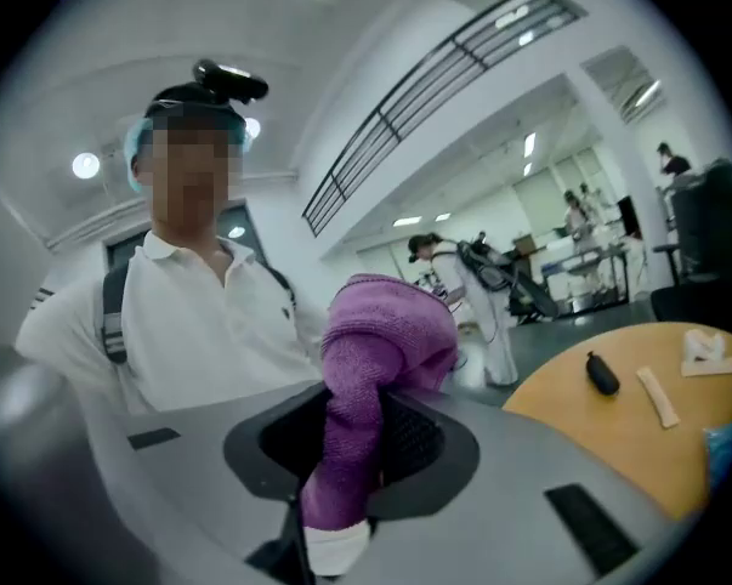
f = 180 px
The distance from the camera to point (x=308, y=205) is 4.09m.
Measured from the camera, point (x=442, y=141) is 1.71m away.
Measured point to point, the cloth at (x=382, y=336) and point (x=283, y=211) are 5.00m apart.
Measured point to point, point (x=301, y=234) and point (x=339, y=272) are 1.37m apart.
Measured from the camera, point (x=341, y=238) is 3.73m away.
